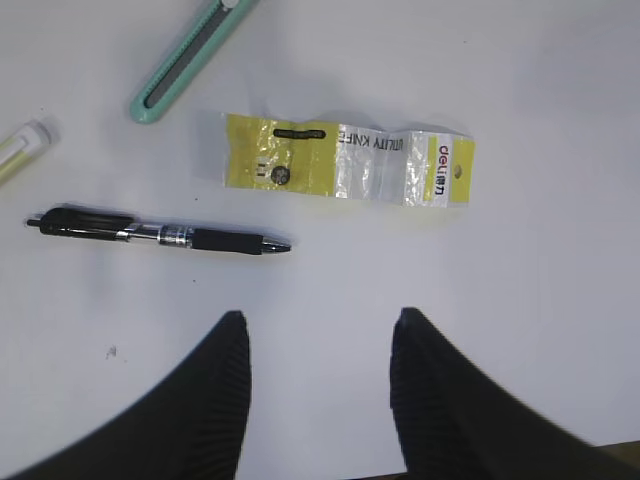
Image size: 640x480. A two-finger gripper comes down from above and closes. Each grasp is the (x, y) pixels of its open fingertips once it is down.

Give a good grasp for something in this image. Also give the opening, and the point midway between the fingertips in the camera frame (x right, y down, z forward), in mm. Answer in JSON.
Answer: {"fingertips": [[160, 263], [163, 204]], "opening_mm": 34, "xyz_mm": [-90, 7, 277]}

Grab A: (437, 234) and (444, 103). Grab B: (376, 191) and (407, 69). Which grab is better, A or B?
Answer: A

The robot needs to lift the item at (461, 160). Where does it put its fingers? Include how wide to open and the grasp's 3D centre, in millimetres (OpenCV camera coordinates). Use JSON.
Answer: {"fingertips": [[423, 239], [430, 97]], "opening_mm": 76, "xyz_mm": [57, -28, 266]}

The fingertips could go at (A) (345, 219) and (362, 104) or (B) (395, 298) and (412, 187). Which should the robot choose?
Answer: A

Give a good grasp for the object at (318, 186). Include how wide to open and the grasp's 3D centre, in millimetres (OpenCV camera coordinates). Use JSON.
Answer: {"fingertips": [[313, 229], [351, 89]], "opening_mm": 78, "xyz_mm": [6, -33, 268]}

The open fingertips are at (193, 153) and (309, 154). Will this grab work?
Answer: No

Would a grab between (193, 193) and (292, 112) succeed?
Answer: No

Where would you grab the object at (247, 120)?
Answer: [[235, 220], [255, 83]]

